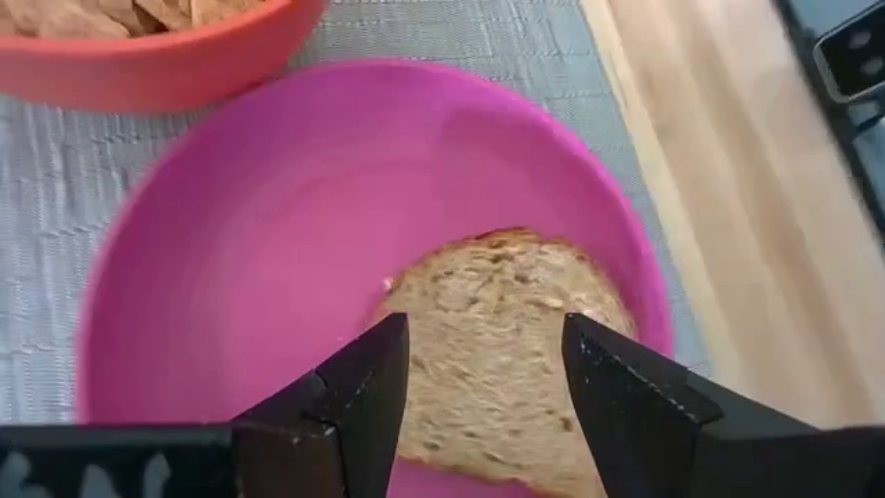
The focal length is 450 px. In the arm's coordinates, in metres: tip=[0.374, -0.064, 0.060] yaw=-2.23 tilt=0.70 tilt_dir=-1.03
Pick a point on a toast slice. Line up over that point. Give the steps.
Toast slice: pixel (499, 345)
Where the gripper would land: (440, 346)
Offset right in the image ≈ 0.021 m
Offset up in the image ≈ 0.001 m
Image right, in the arm's axes = (cos(yaw), sin(yaw)) = (cos(-2.23), sin(-2.23)) = (-0.612, -0.790)
Image up, in the arm's axes = (-sin(yaw), cos(yaw)) = (0.790, -0.612)
Move = offset right · image right + offset up · image up = 0.021 · (-0.612, -0.790) + 0.001 · (0.790, -0.612) = (-0.012, -0.017) m
New position = tip + move = (0.374, -0.064) + (-0.012, -0.017) = (0.362, -0.081) m
Length of the move = √((-0.012)² + (-0.017)²) = 0.021 m
Lined up to begin with (within 0.02 m)? 0.021 ≥ 0.02, so no
